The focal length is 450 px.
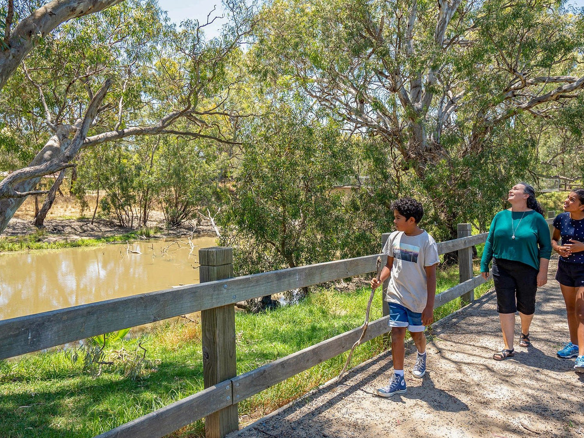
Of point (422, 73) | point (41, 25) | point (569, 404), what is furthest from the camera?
point (422, 73)

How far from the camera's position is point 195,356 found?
7756 millimetres

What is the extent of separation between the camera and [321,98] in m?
15.8

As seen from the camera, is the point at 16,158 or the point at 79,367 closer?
the point at 79,367

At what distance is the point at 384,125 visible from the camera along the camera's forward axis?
51.0 feet

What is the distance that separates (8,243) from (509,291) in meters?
28.3

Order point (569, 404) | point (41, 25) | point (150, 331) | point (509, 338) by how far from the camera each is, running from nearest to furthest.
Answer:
point (569, 404) < point (509, 338) < point (41, 25) < point (150, 331)

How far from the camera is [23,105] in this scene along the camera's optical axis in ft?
41.0

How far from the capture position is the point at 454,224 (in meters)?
15.0

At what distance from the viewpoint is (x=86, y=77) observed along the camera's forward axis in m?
12.6

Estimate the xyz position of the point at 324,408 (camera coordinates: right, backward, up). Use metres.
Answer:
(0.28, -3.91, -1.64)

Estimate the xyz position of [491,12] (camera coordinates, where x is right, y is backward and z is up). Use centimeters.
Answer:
(604, -1368, 626)

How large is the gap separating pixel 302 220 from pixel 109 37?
24.4ft

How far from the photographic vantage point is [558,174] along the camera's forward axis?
43.6 metres

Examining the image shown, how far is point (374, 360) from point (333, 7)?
1343 centimetres

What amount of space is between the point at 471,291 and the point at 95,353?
6.30 metres

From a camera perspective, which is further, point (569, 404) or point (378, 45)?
point (378, 45)

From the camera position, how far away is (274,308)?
12.5 meters

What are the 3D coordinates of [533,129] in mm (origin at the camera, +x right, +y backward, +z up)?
(13441, -25086, 4963)

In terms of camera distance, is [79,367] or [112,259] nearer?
[79,367]

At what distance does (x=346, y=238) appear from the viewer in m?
13.8

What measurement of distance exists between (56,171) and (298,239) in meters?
8.26

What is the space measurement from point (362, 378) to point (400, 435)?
1.13 metres
